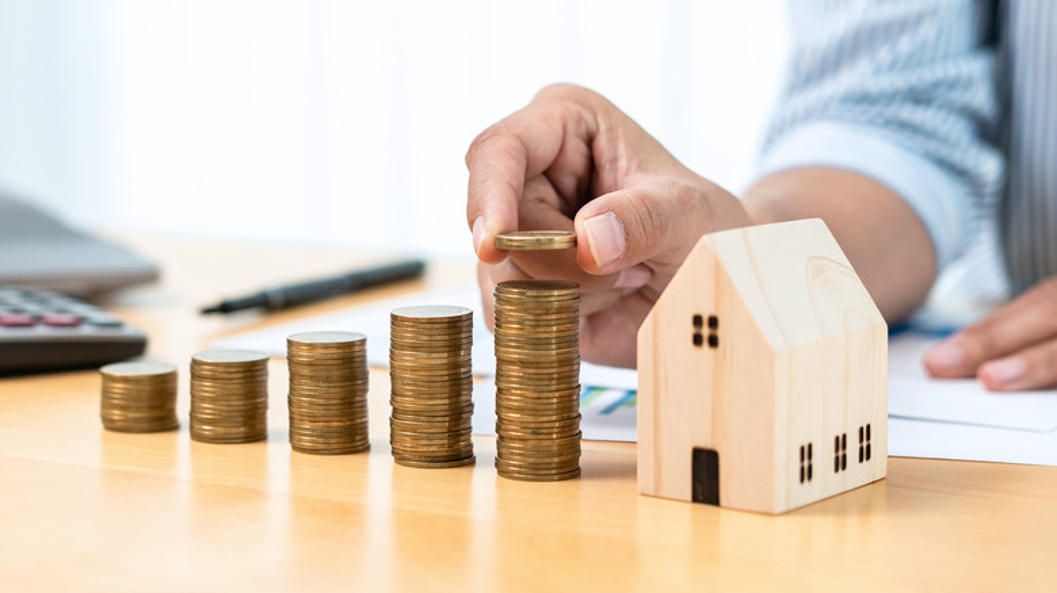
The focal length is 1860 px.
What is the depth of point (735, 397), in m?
0.457
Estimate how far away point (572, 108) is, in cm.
58.9
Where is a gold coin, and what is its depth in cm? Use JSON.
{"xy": [535, 240], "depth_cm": 48.7}
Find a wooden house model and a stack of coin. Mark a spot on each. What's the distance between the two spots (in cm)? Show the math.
Wooden house model: pixel (763, 374), depth ≈ 45.2 cm
Stack of coin: pixel (538, 379), depth ≈ 48.1 cm
Gap in the image plane ≈ 5.4 cm
Depth gap = 48.1 - 45.2 = 2.9 cm
Total distance = sqrt(gap in the image plane^2 + depth gap^2) = sqrt(5.4^2 + 2.9^2) = 6.1 cm
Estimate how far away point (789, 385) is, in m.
0.454
